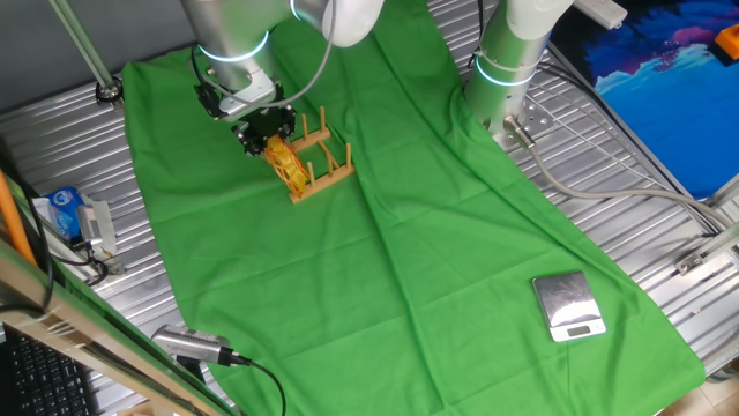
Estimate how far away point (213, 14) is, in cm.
65.8
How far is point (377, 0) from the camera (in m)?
0.686
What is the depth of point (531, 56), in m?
1.018
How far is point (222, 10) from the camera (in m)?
0.656
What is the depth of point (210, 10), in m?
0.653
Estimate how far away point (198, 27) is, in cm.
68.9
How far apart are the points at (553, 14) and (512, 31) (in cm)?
7.5
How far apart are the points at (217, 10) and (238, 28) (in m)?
0.041
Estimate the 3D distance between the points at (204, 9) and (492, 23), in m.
0.564
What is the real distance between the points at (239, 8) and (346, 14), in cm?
13.5
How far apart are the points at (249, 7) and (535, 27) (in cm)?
52.6
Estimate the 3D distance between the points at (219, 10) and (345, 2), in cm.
15.5
